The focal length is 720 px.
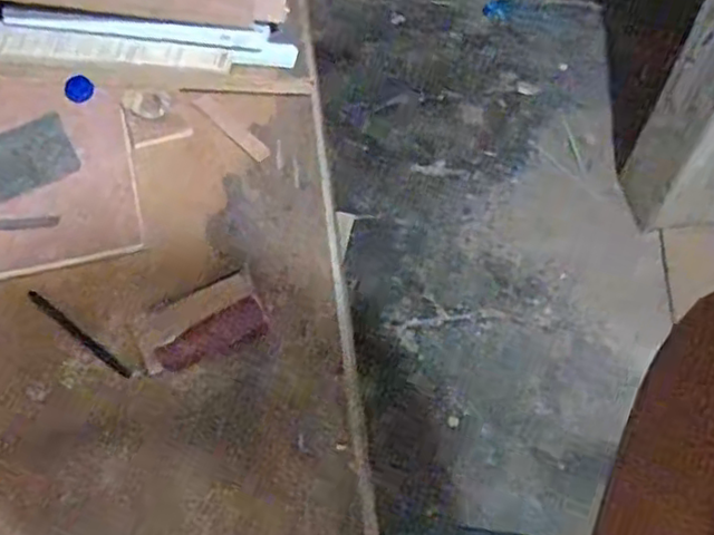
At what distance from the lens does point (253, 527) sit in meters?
0.560

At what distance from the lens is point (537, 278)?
5.569 feet

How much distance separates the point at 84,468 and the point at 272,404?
0.163m

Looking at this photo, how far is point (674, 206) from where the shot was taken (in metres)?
1.797

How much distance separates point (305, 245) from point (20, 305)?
274 millimetres

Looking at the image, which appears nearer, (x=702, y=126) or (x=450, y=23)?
(x=702, y=126)

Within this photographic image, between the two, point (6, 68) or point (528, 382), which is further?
point (528, 382)

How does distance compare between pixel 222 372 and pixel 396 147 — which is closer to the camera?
pixel 222 372

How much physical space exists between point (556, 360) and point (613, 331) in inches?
5.91

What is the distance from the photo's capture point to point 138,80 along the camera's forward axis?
0.806 m

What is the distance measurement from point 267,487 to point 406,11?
196.6cm

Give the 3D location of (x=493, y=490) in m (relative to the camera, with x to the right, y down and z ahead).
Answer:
(0.279, 0.457, 1.475)

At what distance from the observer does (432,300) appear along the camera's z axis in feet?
5.474

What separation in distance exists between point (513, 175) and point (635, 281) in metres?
0.418

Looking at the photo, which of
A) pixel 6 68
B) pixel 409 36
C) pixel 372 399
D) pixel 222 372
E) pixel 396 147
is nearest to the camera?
pixel 222 372

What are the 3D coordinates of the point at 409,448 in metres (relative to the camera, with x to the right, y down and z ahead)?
(0.110, 0.377, 1.496)

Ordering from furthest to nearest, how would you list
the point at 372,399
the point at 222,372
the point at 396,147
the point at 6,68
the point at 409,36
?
the point at 409,36
the point at 396,147
the point at 372,399
the point at 6,68
the point at 222,372

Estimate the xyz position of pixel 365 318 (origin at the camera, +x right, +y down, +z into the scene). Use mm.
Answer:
(19, 116, 1633)

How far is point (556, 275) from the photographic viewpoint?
5.576 feet

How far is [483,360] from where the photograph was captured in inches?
62.25

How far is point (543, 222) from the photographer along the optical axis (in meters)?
1.798

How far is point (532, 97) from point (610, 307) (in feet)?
2.346

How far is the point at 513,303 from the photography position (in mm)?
1655
